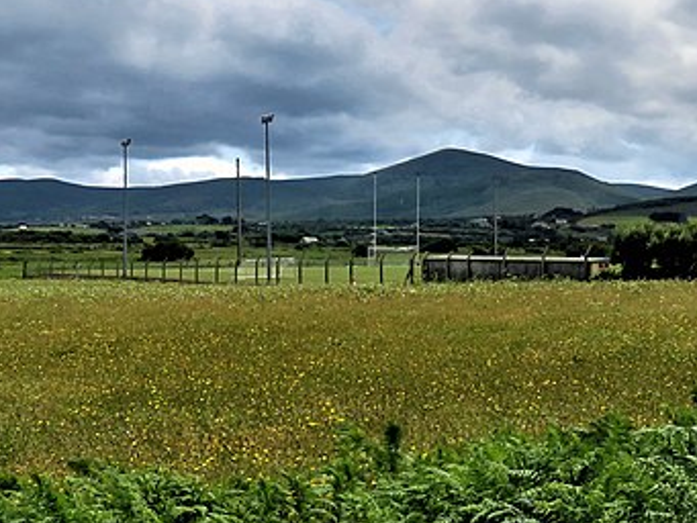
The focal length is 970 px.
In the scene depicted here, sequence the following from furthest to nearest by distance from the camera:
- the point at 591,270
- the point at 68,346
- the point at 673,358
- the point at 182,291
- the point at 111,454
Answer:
the point at 591,270 > the point at 182,291 > the point at 68,346 > the point at 673,358 > the point at 111,454

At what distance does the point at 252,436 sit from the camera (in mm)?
12954

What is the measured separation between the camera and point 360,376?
17723 millimetres

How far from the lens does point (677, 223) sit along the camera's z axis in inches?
2474

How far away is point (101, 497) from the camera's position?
7.20 m

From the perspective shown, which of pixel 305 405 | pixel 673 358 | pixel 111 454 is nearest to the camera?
pixel 111 454

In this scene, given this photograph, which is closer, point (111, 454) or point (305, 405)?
point (111, 454)

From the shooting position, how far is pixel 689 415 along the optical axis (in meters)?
8.53

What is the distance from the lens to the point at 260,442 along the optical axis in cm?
1256

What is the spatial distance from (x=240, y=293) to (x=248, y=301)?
793cm

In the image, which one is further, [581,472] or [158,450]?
[158,450]

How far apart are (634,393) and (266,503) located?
992cm

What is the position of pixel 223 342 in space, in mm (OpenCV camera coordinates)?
(-3000, 1939, 23407)

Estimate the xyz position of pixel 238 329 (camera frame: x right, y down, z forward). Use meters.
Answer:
(-2.98, 1.85, 26.26)

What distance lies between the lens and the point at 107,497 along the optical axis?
7202mm

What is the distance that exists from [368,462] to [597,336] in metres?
15.4

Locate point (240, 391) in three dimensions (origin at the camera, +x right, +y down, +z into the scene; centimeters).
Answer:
(-185, 221, 1661)

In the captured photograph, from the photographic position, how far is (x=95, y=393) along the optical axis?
16829 millimetres

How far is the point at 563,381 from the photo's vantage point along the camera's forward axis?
56.2 feet

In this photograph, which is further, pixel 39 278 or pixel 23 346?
pixel 39 278

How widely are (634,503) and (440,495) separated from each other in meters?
1.30

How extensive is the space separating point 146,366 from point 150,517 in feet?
44.0

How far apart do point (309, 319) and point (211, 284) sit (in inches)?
1296
